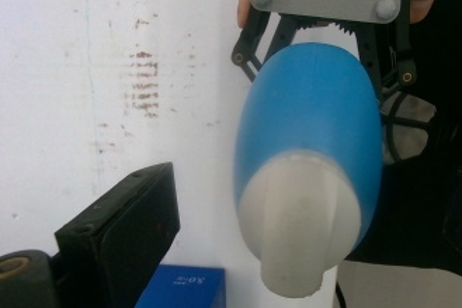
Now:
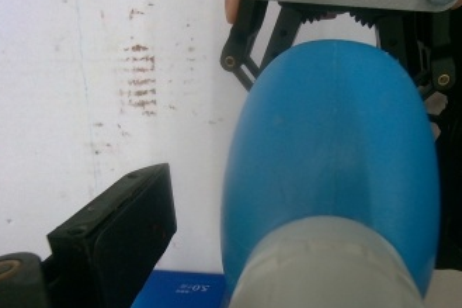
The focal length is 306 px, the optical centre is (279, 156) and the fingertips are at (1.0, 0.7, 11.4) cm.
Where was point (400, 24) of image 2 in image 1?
[373, 33]
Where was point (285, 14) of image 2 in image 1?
[284, 22]
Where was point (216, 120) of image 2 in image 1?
[214, 122]
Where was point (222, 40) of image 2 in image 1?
[224, 46]
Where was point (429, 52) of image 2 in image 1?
[395, 55]
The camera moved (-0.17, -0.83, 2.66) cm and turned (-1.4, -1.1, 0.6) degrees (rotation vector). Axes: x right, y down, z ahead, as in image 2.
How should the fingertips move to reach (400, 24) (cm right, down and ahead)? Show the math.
Same point in image 1: (373, 33)
Lens distortion: small
With the camera's turn undone = (373, 33) rotated by (1.4, 1.1, -0.6) degrees = (379, 22)
Parallax in x = 379 − 400 = -21 px
Pixels from centre = 379 − 279 = 100 px
Depth = (focal length × move right − pixels from centre × move ahead) ÷ parallax = (306 × (-0.17) − 100 × 2.66) ÷ (-21) = (-52.02 − 266) ÷ (-21) = -318.02 ÷ (-21) = 15.1 cm
Right of the camera = (x − centre x) × depth ÷ focal length = (400 − 279) × 15.1 ÷ 306 = 6.0 cm
Down from the camera = (y − centre y) × depth ÷ focal length = (24 − 156) × 15.1 ÷ 306 = -6.5 cm
Offset = (right, down, depth) − fingertips = (6.0, -6.5, 15.1) − (1.0, 0.7, 11.4) = (5.0, -7.2, 3.7) cm
Between the fingers? no
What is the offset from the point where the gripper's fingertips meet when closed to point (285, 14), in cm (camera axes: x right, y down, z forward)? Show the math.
Same point in image 1: (284, 22)
Lens distortion: small
With the camera's turn undone = (284, 22) rotated by (1.4, 1.1, -0.6) degrees = (289, 13)
Parallax in x = 289 − 285 = 4 px, too small to triangulate
Depth ≈ 17.1 cm
Right of the camera = (x − centre x) × depth ÷ focal length = (285 − 279) × 17.1 ÷ 306 = 0.3 cm
Down from the camera = (y − centre y) × depth ÷ focal length = (14 − 156) × 17.1 ÷ 306 = -7.9 cm
Offset = (right, down, depth) − fingertips = (0.3, -7.9, 17.1) − (1.0, 0.7, 11.4) = (-0.7, -8.6, 5.7) cm
Between the fingers? no
